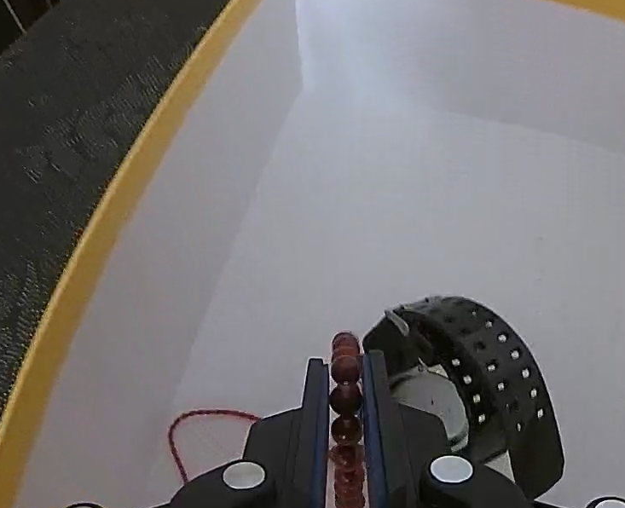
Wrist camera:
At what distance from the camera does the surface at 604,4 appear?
Estimated at 20.2cm.
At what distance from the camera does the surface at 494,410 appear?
Estimated at 14.4cm.
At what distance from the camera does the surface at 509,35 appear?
Estimated at 23.7cm.
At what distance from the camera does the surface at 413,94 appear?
Estimated at 29.1cm.
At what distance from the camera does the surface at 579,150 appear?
Estimated at 27.7cm.
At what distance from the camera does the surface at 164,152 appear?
Estimated at 16.2cm.
